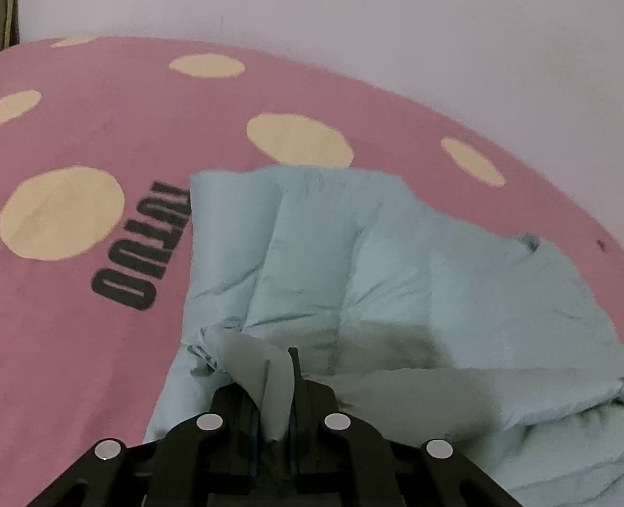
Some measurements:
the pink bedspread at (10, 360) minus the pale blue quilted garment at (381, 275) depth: -11 centimetres
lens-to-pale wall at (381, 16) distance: 46 centimetres
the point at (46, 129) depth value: 25 centimetres
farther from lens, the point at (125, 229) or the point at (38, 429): The point at (125, 229)
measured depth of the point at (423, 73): 51 centimetres
